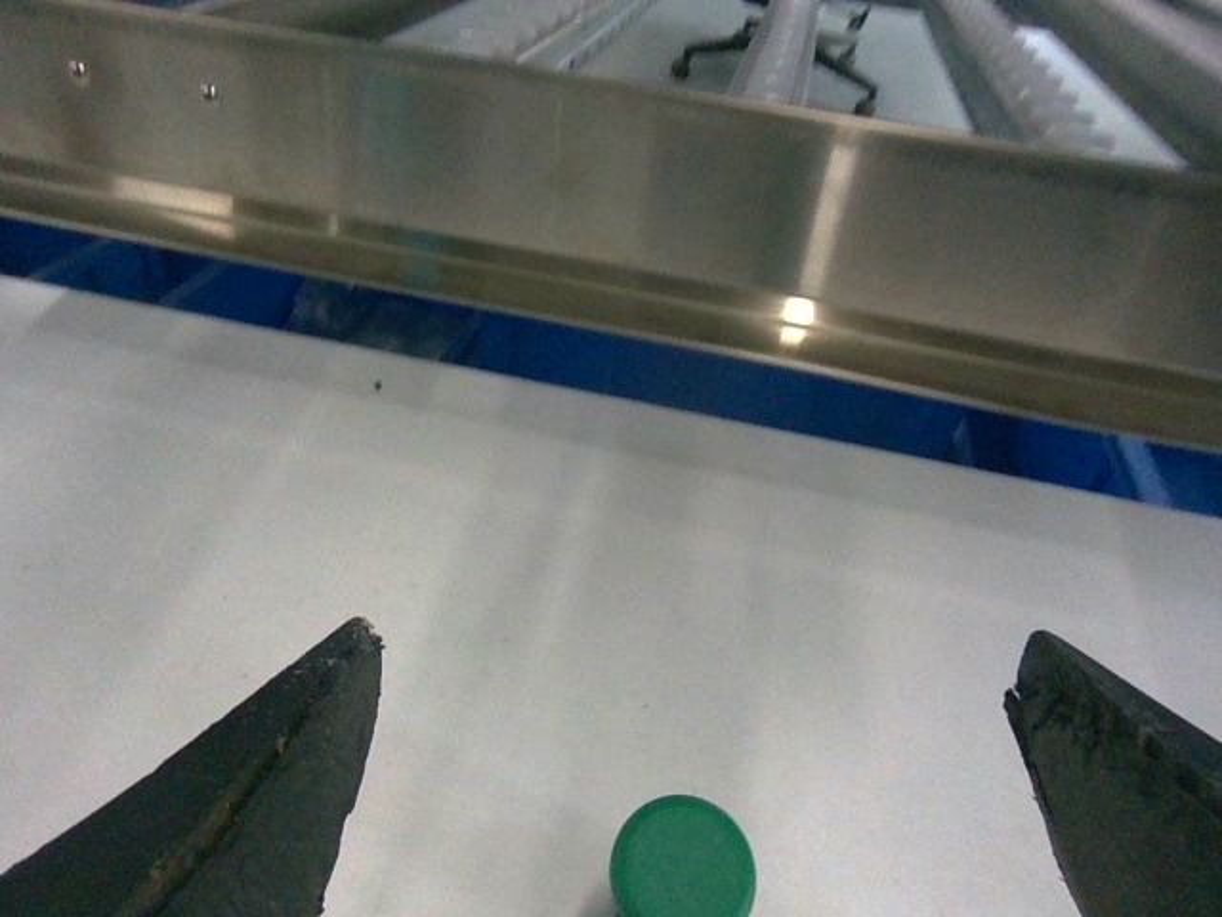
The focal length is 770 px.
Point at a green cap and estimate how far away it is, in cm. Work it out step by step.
Pixel: (682, 856)
Endpoints: (611, 855), (753, 855)
Size in pixels = 753 - 611 = 142 px
Real size ≈ 3.6 cm
Depth = focal length · real size / size in pixels = 770 · 3.6 / 142 = 19.5 cm
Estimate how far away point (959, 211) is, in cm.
25.9
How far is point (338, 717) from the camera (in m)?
0.086
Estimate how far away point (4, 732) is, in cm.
27.5
